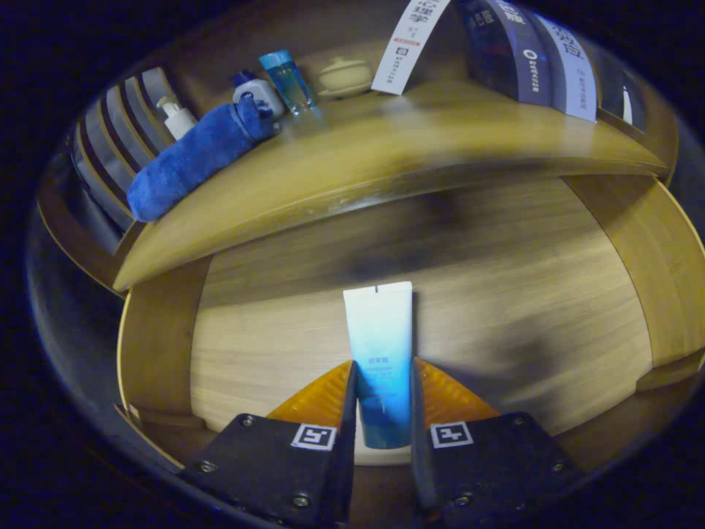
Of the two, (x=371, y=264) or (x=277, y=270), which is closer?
(x=371, y=264)

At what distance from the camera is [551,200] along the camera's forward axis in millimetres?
177

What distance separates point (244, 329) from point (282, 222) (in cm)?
16.3

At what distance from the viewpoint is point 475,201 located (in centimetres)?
20.6

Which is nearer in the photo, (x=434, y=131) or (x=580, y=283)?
(x=434, y=131)

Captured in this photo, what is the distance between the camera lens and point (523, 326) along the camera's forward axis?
135 millimetres

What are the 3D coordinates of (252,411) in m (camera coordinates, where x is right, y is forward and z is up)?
(-0.099, 0.168, -0.151)

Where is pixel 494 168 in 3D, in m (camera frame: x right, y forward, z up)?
(0.059, 0.083, 0.049)

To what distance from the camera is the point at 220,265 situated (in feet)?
0.933

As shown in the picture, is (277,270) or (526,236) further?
(277,270)

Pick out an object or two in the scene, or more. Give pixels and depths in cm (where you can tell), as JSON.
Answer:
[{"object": "open wooden drawer", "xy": [499, 316], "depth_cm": 14.6}, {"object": "small beige lidded pot", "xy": [345, 76]}, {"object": "white paper strip", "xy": [413, 43]}, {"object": "rolled blue towel", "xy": [200, 158], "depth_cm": 16.6}, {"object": "white-to-blue squeeze tube", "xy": [380, 345], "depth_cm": 12.7}, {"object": "clear blue bottle", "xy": [288, 79]}]

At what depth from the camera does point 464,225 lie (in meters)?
0.196

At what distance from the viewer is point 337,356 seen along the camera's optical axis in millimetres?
174

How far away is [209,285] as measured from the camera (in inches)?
10.76

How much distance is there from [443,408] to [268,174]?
0.564ft

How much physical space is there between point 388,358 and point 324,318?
0.269ft

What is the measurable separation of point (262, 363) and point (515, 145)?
10.13 inches

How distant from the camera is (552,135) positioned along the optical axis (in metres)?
0.082
